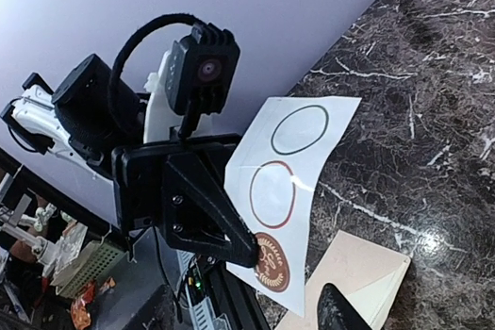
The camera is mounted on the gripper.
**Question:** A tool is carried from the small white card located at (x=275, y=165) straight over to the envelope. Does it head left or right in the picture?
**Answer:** Right

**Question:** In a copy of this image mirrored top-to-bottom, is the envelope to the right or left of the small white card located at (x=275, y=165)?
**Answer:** Right

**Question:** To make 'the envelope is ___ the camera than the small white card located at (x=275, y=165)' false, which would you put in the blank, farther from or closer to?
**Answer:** Closer to

